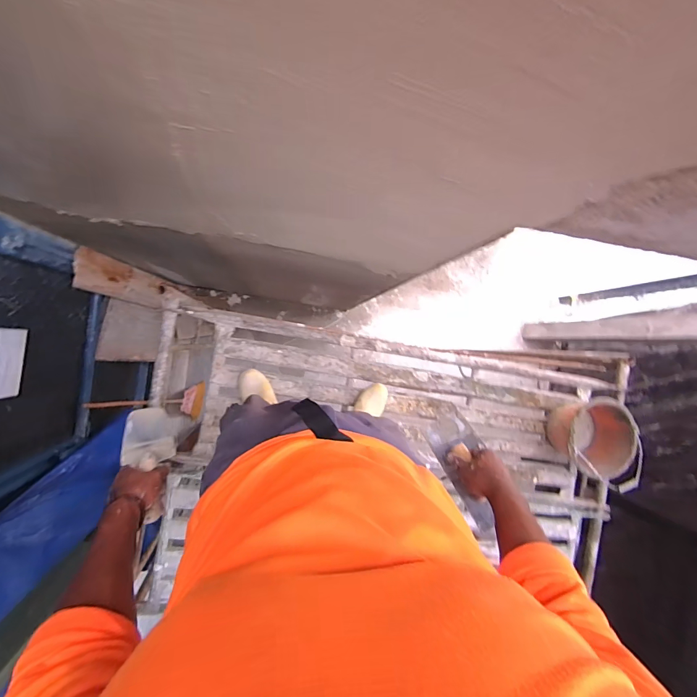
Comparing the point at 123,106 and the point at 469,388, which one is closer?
the point at 123,106

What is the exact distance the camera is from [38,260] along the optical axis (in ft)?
5.236

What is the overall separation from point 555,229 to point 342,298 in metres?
1.877

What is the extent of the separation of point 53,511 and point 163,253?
1493mm

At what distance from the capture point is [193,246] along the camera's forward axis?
2.423m

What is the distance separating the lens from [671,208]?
0.638 metres

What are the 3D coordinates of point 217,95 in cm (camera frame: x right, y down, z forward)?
(-17.5, -34.0, 50.5)

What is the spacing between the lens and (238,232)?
3.826 ft

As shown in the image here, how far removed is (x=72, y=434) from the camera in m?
2.066

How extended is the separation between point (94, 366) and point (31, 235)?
3.072 ft

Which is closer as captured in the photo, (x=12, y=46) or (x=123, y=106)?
(x=12, y=46)

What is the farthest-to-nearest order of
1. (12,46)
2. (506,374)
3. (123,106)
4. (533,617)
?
1. (506,374)
2. (123,106)
3. (12,46)
4. (533,617)

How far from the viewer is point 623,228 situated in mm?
755

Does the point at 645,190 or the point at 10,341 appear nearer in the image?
the point at 645,190

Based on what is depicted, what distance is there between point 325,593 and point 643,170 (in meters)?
0.677

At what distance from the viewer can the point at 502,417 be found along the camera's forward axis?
144.1 cm

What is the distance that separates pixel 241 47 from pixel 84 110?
0.906 meters

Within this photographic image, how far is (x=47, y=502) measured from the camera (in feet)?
5.555

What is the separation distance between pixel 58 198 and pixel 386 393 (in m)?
1.233

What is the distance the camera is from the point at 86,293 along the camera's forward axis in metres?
2.003

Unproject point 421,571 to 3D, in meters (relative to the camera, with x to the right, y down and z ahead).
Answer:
(0.049, 0.151, 0.254)

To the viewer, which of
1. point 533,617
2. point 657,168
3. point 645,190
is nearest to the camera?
point 533,617

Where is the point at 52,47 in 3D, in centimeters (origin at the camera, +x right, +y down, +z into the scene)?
(-72.1, -73.3, 91.7)
